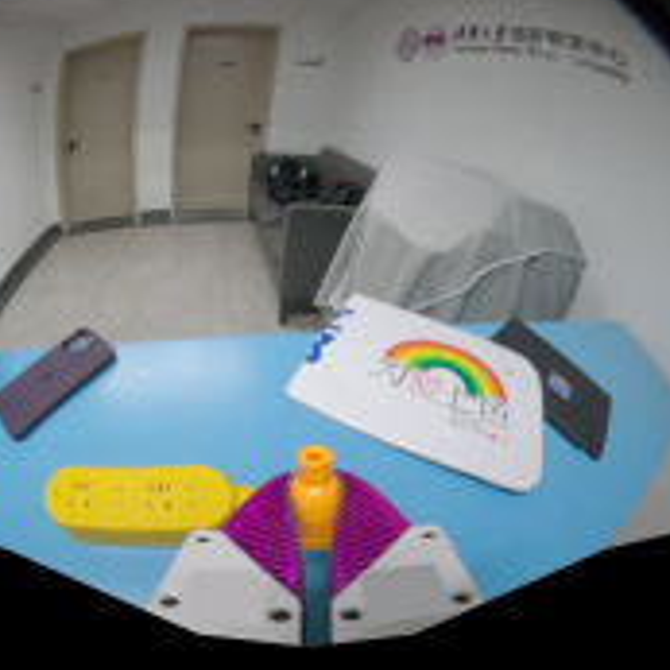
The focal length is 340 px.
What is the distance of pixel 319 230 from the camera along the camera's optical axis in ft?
5.239

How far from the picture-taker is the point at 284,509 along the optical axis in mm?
114

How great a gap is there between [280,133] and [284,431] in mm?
3314

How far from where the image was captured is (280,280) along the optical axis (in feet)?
5.628

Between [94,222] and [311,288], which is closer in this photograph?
[311,288]

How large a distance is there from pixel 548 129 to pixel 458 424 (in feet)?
4.277

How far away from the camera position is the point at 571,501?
27.6 centimetres

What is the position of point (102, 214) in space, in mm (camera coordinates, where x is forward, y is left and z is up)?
(2731, 2368, 1269)

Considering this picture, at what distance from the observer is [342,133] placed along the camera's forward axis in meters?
2.712

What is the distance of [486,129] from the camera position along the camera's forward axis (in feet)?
4.154

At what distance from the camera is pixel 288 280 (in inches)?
67.41

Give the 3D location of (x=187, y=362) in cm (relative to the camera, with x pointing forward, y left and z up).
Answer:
(34.9, 16.1, -3.0)

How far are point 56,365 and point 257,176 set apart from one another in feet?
9.736

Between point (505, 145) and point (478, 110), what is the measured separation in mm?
281

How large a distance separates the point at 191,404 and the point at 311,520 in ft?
0.715

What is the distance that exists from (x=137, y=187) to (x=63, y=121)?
1.222m

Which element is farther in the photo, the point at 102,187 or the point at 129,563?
the point at 102,187

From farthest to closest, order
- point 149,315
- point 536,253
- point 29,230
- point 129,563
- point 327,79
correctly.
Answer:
point 327,79, point 29,230, point 149,315, point 536,253, point 129,563

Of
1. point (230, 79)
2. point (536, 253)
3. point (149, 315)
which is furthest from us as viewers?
point (230, 79)

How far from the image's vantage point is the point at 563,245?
0.789 m

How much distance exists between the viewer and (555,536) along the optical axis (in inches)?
9.47

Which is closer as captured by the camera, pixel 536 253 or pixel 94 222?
pixel 536 253

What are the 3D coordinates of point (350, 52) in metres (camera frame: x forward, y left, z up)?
(2.321, -0.219, 2.649)
